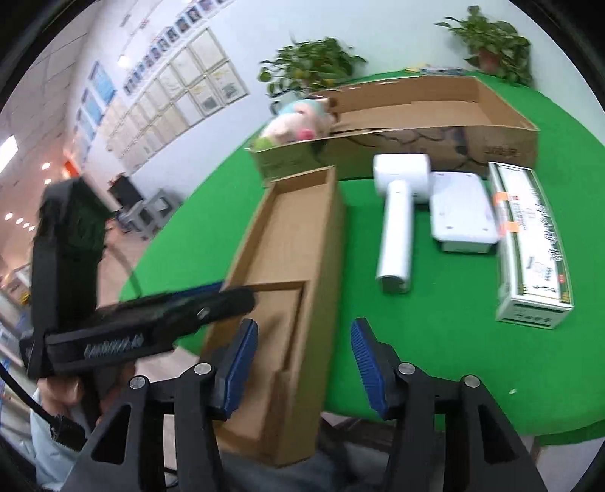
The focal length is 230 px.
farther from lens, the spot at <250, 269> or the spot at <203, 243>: the spot at <203, 243>
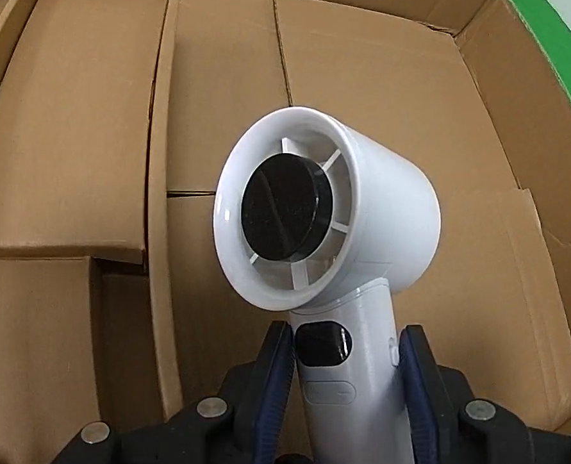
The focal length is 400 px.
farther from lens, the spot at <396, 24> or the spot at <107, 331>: the spot at <396, 24>
